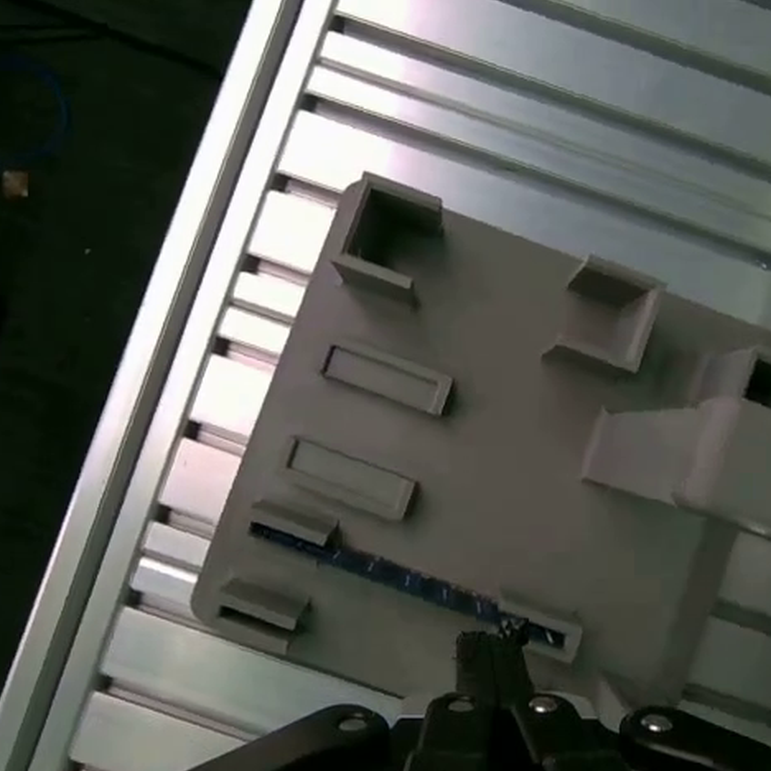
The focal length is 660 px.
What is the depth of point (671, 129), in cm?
29.9
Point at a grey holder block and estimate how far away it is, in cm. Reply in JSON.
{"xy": [605, 335], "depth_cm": 28.9}
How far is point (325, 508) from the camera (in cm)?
28.3
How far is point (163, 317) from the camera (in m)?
0.291
